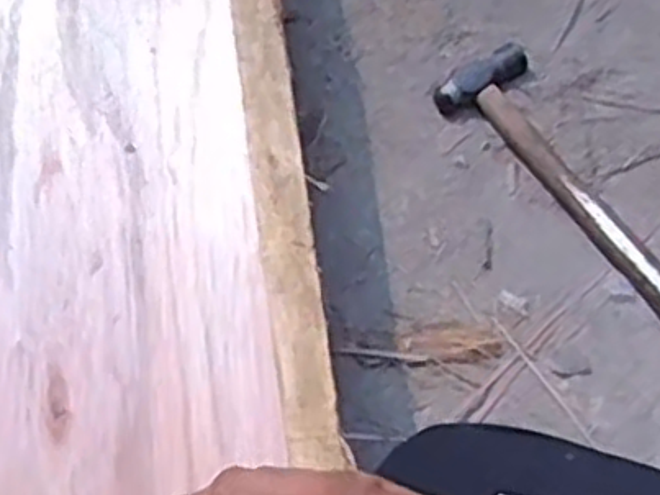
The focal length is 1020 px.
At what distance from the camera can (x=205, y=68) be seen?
2.616 ft

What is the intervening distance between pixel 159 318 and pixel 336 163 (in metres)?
0.19

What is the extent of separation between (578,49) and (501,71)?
71 millimetres

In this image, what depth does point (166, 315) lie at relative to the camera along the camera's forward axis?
0.72 meters

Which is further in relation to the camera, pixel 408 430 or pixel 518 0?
pixel 518 0

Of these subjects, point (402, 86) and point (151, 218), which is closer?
point (151, 218)

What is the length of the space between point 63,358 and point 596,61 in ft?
1.58

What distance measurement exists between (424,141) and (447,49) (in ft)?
0.28

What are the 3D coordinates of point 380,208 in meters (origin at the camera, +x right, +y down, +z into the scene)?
(0.039, -0.030, 0.798)

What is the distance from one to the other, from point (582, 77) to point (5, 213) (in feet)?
1.53

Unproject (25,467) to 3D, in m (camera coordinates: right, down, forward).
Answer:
(-0.210, 0.152, 0.689)

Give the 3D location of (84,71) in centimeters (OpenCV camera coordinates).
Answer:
(-19.2, -13.7, 78.7)

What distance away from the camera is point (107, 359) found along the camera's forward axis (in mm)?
716

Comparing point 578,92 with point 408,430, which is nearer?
point 408,430

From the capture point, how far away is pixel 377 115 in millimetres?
825

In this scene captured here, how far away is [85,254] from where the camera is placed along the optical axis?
0.74m

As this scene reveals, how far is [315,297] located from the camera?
67.1cm

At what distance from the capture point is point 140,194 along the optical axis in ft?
2.48

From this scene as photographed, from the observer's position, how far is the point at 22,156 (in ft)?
2.51

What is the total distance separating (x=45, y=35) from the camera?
80.1cm

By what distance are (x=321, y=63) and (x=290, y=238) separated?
21.2 centimetres
